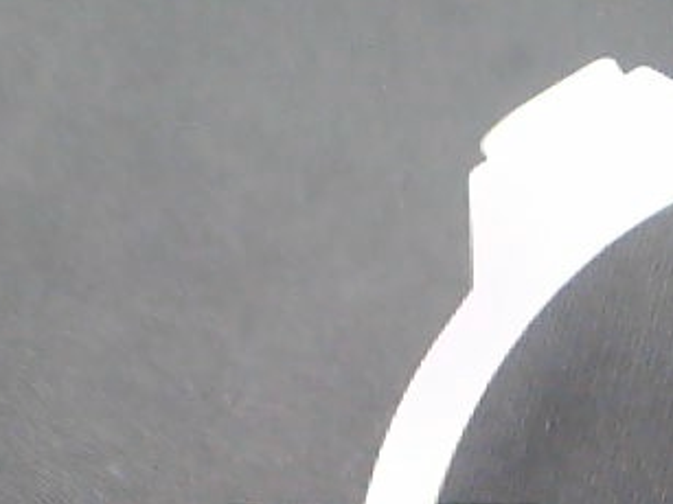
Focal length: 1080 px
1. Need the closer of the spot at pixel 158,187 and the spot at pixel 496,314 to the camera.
The spot at pixel 496,314
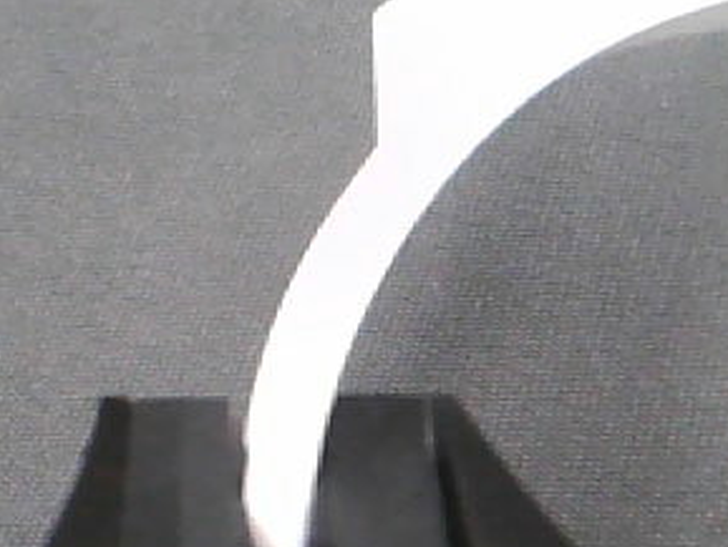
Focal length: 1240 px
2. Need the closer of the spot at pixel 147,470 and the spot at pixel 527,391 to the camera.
The spot at pixel 147,470
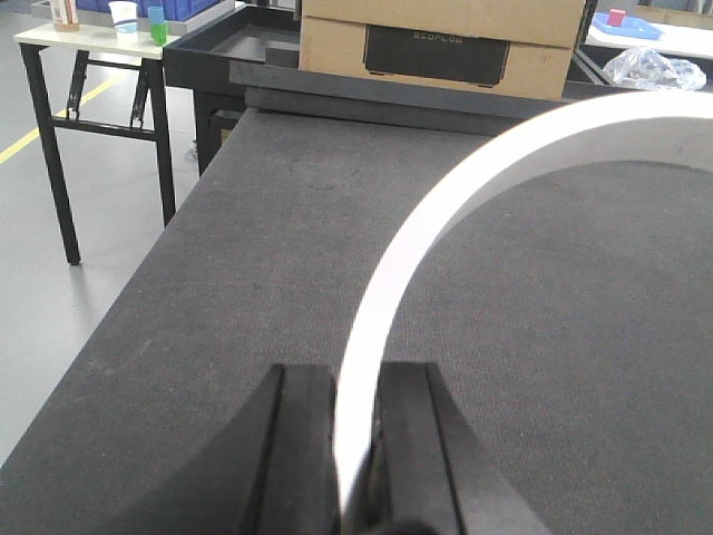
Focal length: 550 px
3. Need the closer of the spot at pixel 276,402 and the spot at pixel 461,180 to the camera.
The spot at pixel 276,402
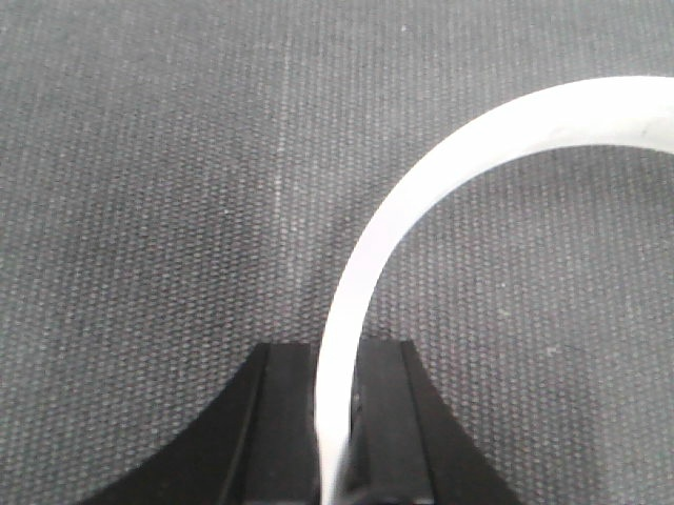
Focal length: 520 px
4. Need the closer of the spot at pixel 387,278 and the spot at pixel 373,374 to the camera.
The spot at pixel 373,374
